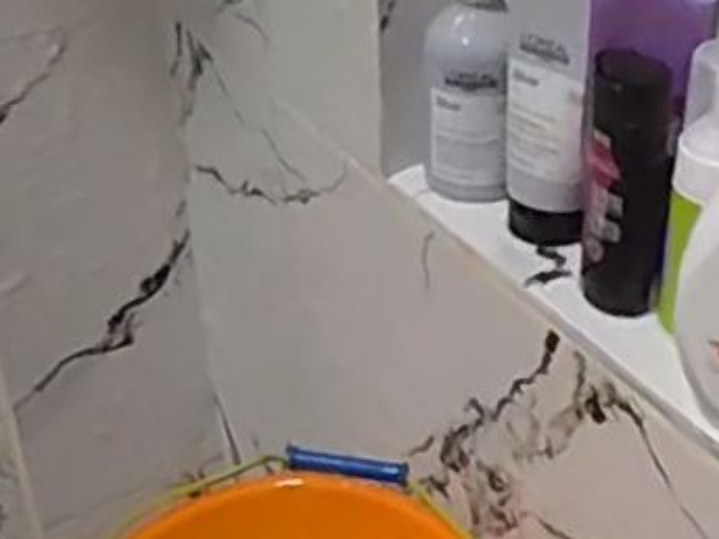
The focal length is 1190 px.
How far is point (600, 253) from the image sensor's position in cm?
59.7

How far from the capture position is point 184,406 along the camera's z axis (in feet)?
4.178

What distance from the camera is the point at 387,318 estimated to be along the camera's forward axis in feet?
4.001

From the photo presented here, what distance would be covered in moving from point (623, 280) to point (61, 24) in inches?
22.94

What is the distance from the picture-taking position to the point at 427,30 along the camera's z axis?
2.218 ft

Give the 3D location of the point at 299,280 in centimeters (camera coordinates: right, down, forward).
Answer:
(-6.0, 1.1, 119.9)

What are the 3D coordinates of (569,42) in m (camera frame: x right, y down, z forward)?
(0.105, -0.114, 0.593)

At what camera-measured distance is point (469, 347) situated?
4.015 ft

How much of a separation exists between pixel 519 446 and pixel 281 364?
59.5cm

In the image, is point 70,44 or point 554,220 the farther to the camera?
point 70,44

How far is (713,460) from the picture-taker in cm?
52.5

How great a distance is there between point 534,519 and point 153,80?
533mm

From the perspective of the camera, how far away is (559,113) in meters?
0.613

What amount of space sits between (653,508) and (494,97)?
23.2 centimetres

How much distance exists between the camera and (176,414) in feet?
4.190

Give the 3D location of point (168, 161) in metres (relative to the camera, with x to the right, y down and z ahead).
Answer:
(-0.167, -0.094, 1.044)

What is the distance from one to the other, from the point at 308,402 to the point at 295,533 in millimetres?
567

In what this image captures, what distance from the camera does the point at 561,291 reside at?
2.053 feet

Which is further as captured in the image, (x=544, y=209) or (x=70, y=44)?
(x=70, y=44)

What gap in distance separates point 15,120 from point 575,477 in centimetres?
58.8
